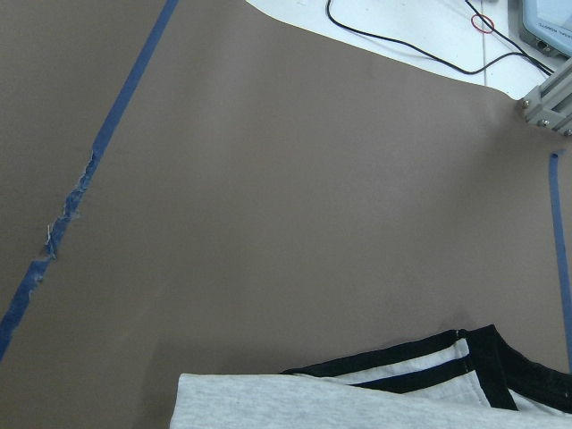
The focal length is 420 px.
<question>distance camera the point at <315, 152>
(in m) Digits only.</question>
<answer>0.355</answer>
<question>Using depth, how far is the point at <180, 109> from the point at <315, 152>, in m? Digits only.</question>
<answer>0.117</answer>
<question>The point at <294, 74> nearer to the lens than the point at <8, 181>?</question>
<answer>no</answer>
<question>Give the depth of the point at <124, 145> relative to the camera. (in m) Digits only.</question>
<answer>0.317</answer>
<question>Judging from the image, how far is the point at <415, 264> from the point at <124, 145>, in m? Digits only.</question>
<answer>0.244</answer>
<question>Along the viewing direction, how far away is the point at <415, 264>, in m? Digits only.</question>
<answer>0.330</answer>
